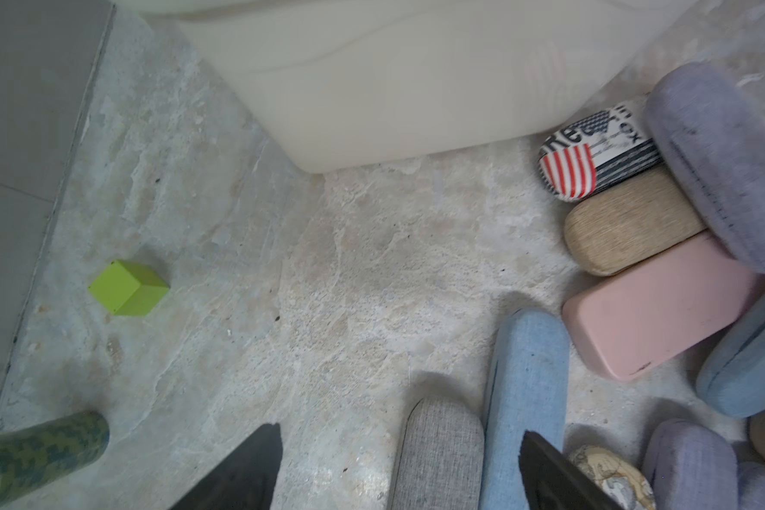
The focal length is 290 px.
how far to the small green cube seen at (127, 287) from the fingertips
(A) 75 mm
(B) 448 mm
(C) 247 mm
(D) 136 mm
(C) 247 mm
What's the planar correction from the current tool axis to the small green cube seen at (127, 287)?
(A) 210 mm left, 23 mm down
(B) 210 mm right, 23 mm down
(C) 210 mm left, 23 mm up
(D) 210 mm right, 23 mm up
(A) 210 mm left, 23 mm down
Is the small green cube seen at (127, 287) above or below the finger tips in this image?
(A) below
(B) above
(B) above
